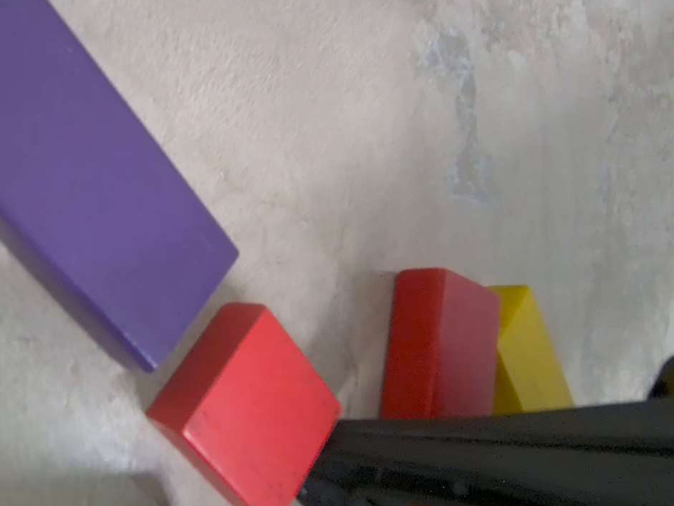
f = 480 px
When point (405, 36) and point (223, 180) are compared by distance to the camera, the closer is point (223, 180).
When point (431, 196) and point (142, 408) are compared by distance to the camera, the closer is point (142, 408).
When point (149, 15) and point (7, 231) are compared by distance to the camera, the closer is point (7, 231).
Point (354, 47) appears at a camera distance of 15.0 cm.
